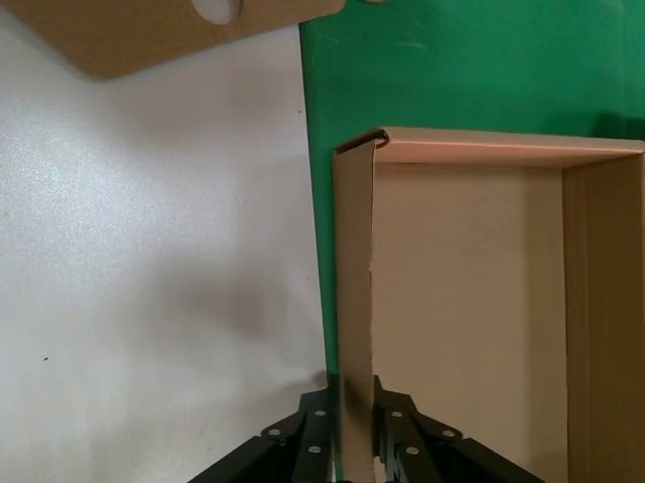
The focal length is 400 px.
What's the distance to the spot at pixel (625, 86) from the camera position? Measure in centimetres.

Its depth is about 29.7 cm.

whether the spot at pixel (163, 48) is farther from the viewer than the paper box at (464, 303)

No

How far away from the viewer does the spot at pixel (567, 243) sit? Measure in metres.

Somewhere near 0.270 m.

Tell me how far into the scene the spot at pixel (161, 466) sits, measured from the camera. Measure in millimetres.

The camera is 177 mm from the spot at pixel (161, 466).

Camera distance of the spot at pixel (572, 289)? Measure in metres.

0.269 m or so.

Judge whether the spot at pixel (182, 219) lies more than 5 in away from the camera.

Yes

